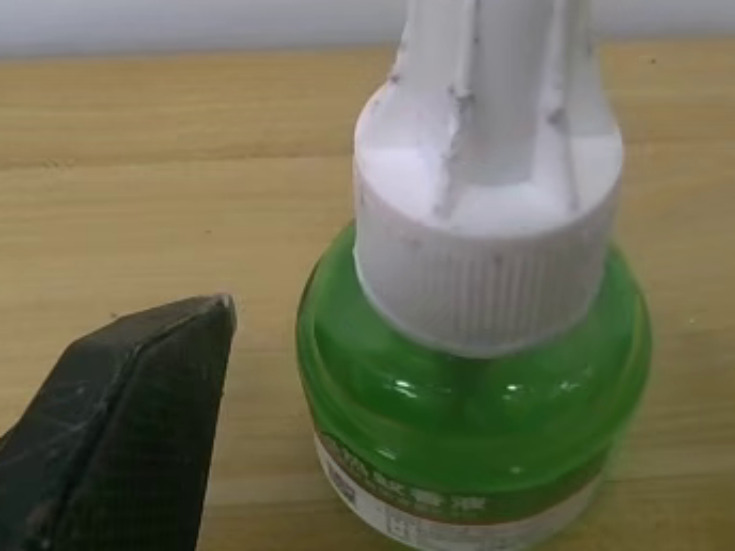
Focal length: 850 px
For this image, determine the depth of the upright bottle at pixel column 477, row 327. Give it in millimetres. Somewhere near 79 mm.
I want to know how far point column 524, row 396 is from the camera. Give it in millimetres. Depth: 90 mm.
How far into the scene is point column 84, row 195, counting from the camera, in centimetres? Close to 17.2 cm.
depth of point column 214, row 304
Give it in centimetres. Somewhere near 9.3 cm.
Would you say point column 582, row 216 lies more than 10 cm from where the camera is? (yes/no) No
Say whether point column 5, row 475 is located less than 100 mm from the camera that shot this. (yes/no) Yes
